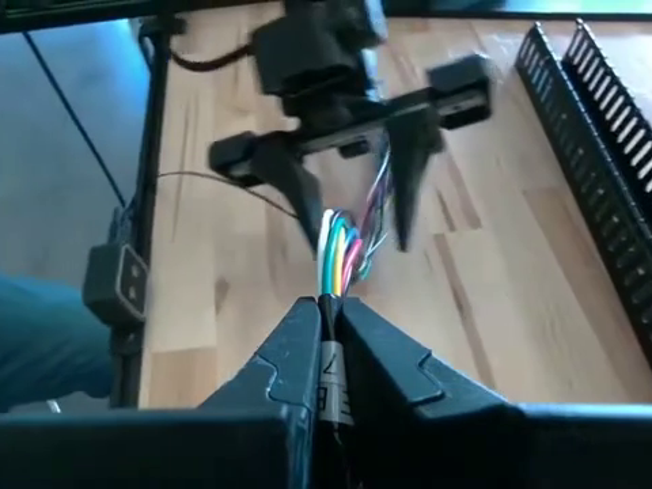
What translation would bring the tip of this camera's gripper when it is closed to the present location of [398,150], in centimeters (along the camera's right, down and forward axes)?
(4.1, -7.4, 15.1)

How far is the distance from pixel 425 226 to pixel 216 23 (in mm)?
391

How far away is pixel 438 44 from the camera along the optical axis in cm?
51.6

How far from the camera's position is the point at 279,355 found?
72mm

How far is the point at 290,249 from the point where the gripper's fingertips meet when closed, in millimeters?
253

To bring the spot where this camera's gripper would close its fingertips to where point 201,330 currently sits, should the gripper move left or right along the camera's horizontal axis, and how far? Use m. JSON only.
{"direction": "left", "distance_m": 0.094}

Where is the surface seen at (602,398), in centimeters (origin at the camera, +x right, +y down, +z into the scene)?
(17.8, 10.0, 29.6)

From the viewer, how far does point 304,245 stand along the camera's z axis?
1.188 ft

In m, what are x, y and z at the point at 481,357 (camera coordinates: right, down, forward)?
(0.106, 0.078, 0.311)

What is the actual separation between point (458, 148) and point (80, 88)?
1933 mm

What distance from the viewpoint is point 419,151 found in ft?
0.887

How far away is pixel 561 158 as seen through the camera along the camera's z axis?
1.331 feet

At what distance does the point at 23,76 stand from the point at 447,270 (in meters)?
2.284

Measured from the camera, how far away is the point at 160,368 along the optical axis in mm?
303

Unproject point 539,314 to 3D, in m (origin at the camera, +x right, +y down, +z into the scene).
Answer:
(0.154, 0.051, 0.329)

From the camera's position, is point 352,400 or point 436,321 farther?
point 436,321

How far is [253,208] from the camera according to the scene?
1.259 feet

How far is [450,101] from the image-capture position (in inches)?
10.02

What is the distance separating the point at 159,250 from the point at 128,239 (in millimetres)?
27

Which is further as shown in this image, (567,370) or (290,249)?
(290,249)

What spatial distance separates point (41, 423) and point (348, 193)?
368 millimetres

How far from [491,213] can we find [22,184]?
171.9 cm

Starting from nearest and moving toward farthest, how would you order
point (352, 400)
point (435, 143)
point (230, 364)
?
1. point (352, 400)
2. point (435, 143)
3. point (230, 364)

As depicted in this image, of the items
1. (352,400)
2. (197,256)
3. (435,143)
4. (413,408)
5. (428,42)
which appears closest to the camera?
(413,408)

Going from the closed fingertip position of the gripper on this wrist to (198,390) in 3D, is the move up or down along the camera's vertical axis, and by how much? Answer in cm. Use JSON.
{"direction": "down", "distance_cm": 8.2}

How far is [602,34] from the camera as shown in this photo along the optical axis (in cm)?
52.0

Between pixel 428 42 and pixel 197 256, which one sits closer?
pixel 197 256
